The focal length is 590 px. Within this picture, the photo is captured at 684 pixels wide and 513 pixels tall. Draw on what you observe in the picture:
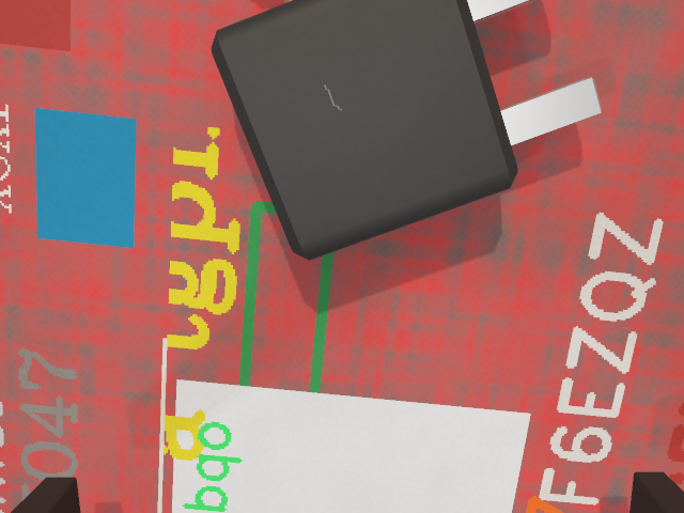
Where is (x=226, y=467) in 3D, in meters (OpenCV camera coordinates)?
(-0.026, 0.047, 0.133)

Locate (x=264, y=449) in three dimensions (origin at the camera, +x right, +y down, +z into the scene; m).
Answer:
(-0.017, 0.043, 0.131)

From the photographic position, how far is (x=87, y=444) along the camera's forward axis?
132mm

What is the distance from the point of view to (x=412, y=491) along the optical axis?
133 mm

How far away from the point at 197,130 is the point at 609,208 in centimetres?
8.3

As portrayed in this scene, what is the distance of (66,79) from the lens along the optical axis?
0.114 metres

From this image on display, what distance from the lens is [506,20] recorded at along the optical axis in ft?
0.357

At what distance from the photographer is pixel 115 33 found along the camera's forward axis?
11.2 centimetres

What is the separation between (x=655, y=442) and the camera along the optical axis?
5.06 inches

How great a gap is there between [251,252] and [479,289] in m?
0.047

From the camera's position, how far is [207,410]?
0.425 feet

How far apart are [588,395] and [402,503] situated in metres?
0.048

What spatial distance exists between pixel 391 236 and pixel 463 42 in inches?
1.60

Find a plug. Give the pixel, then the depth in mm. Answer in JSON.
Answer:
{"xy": [377, 112], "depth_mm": 97}

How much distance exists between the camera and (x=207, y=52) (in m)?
0.112
